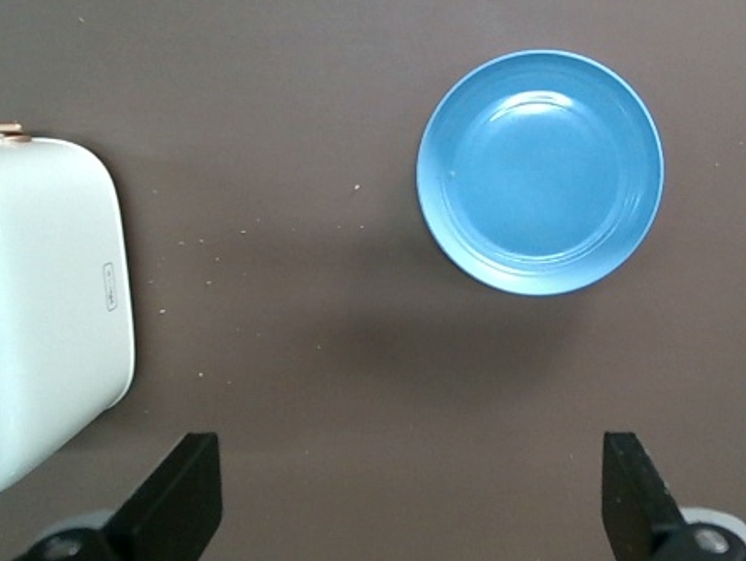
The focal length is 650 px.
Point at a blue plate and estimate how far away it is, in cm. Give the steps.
Pixel: (541, 168)
Endpoints: (417, 172), (663, 172)
Apparent size = 663 - 417 = 246 px
Real size ≈ 19.8 cm
Depth = focal length * real size / apparent size = 650 * 19.8 / 246 = 52.3 cm
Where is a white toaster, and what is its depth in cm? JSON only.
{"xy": [17, 210], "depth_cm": 40.6}
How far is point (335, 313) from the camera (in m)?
0.56
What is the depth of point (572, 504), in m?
0.59
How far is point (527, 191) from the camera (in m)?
0.54
